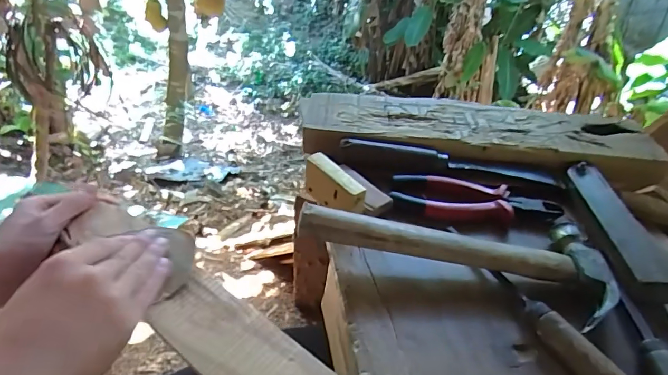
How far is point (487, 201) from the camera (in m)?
0.464
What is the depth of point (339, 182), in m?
0.432
